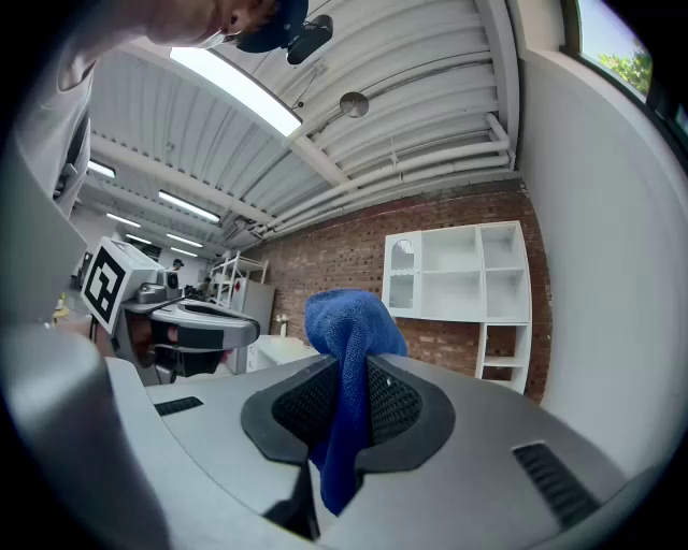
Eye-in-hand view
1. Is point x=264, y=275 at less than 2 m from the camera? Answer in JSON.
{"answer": false}
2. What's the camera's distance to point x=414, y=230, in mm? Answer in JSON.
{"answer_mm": 1531}
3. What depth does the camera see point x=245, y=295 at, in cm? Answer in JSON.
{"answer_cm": 217.5}
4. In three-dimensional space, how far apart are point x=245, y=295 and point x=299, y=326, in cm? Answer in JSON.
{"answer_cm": 95.6}
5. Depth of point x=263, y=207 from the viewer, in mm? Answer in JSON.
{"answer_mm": 2788}
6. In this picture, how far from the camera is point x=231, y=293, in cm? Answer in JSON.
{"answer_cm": 244.3}
